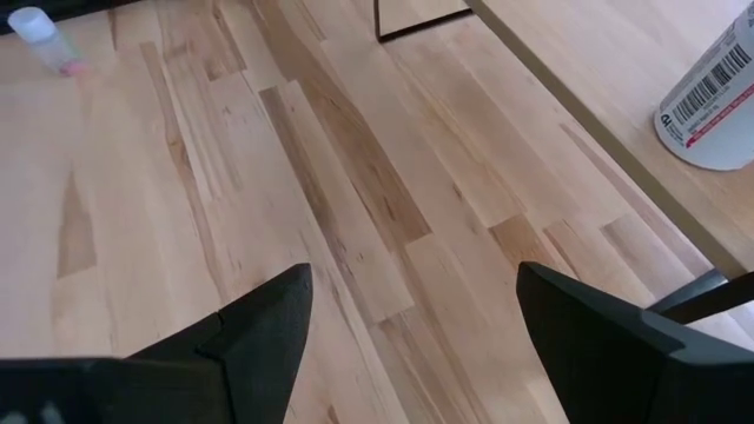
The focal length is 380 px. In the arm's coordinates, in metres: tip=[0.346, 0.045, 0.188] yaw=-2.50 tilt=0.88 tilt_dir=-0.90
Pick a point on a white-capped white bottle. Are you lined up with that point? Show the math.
White-capped white bottle: pixel (705, 112)
Going straight down, the gripper lands at: (406, 369)
Gap right in the picture ≈ 0.135 m
Gap up in the picture ≈ 0.087 m
Picture right, in the arm's axes = (cos(yaw), sin(yaw)) = (cos(-2.50), sin(-2.50)) = (-0.801, -0.598)
Picture up, in the arm's axes = (-sin(yaw), cos(yaw)) = (0.598, -0.801)
Move = gap right × picture right + gap up × picture up = 0.135 × (-0.801, -0.598) + 0.087 × (0.598, -0.801) = (-0.056, -0.150) m
Target = tip + move = (0.346, 0.045) + (-0.056, -0.150) = (0.290, -0.105) m
Distance to move = √((-0.056)² + (-0.150)²) = 0.160 m
Lined up (within 0.02 m)? 0.160 ≥ 0.02, so no
